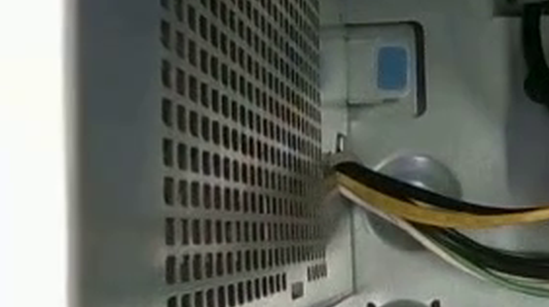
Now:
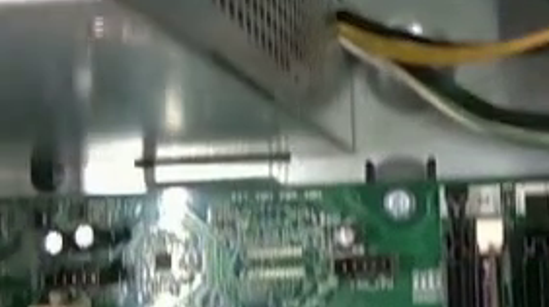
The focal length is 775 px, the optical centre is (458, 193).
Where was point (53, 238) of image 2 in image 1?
out of view
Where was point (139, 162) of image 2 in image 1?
out of view
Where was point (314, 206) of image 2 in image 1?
out of view
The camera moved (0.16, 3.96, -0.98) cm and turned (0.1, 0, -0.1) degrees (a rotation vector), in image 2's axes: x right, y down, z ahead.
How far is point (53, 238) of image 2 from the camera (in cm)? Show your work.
Same point in image 1: out of view, so can't triangulate
Depth by eye: about 19.9 cm
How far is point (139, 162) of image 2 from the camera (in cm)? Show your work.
Same point in image 1: out of view, so can't triangulate
Depth by eye: about 21.5 cm
